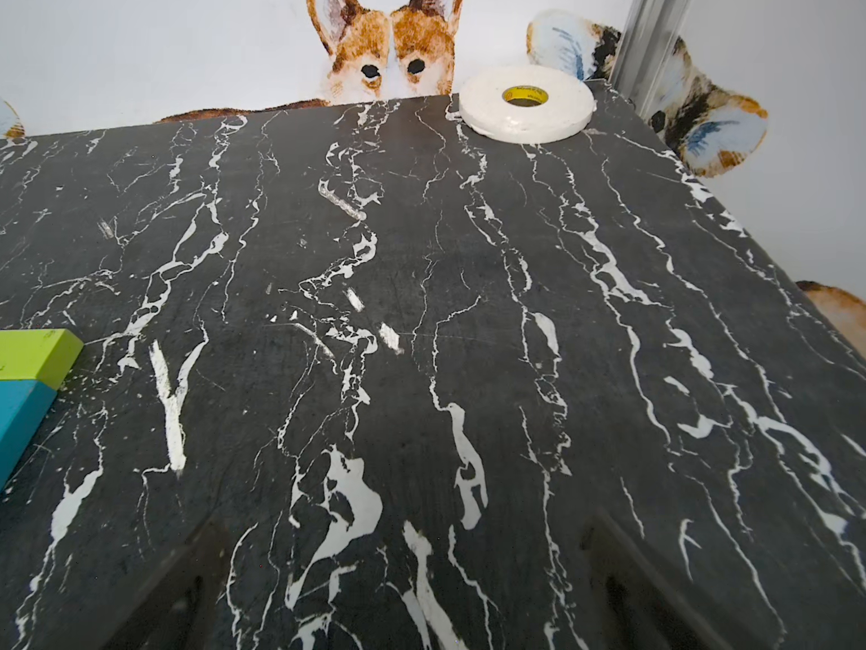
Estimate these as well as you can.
Q1. how far ahead along the gripper direction is the light-blue block
Answer in m.
A1. Along where the gripper points, the separation between its tips and the light-blue block is 0.078 meters.

Q2. How far sideways must you move the gripper to be aligned with the light-blue block (m)?
A2. The lateral offset of the light-blue block from the gripper fingertips is 0.188 meters to the left.

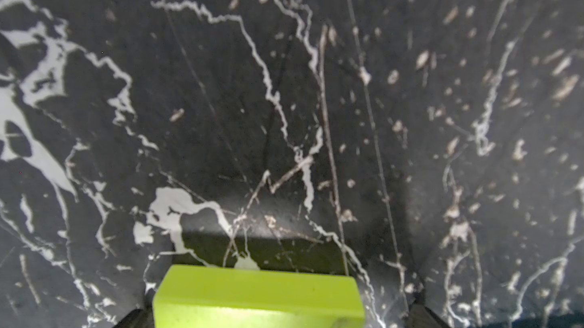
Q3. How far sideways must you move the gripper to be aligned with the lime green block (m)?
A3. The lateral offset of the lime green block from the gripper fingertips is 0.012 meters to the left.

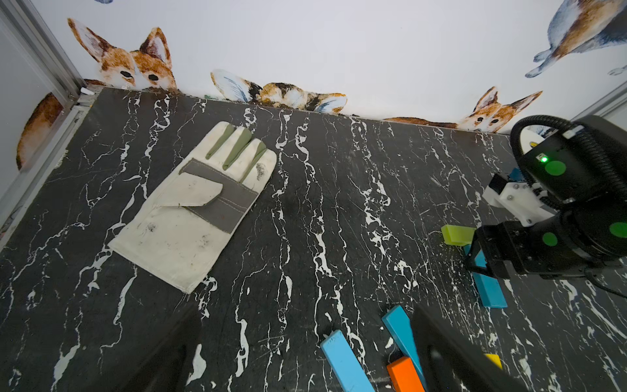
Q4. How far sideways must you move the gripper to be aligned with the work glove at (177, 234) (m)?
A4. The lateral offset of the work glove from the gripper fingertips is 0.175 meters to the left.

